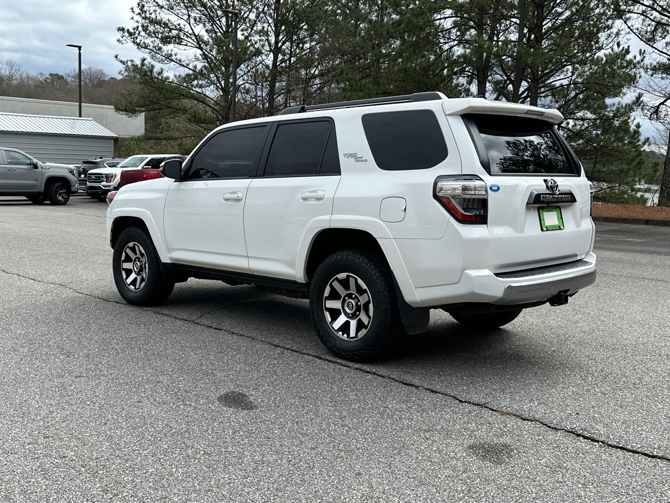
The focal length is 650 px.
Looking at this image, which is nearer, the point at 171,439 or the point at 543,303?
the point at 171,439

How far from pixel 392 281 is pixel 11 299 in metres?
4.50

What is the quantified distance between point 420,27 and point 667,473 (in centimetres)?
1956

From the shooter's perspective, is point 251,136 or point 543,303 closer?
point 543,303

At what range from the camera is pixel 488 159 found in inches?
169

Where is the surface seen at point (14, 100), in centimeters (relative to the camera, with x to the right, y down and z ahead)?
(-2790, -1312, 5634)

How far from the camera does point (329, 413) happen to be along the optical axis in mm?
3818

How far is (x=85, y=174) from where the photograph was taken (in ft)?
94.5

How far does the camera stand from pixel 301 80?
30.0m

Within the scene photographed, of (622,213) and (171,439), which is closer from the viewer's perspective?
(171,439)

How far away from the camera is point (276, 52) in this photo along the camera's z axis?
3061 centimetres

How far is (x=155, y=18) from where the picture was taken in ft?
99.0

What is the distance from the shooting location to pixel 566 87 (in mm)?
21609

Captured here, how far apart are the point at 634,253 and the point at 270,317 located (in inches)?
349

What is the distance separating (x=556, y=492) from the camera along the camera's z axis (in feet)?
9.56

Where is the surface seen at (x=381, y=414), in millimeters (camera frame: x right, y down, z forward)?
(275, 961, 3811)

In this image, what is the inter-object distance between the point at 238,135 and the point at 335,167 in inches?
52.9

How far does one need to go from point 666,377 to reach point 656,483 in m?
1.78

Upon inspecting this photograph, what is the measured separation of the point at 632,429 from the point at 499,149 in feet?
6.42

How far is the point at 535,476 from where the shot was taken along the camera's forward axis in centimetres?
307

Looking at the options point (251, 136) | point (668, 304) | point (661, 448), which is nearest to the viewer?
point (661, 448)

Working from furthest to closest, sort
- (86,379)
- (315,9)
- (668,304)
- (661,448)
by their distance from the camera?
(315,9) → (668,304) → (86,379) → (661,448)

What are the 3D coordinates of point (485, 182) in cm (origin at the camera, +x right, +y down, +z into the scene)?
(97, -45, 416)
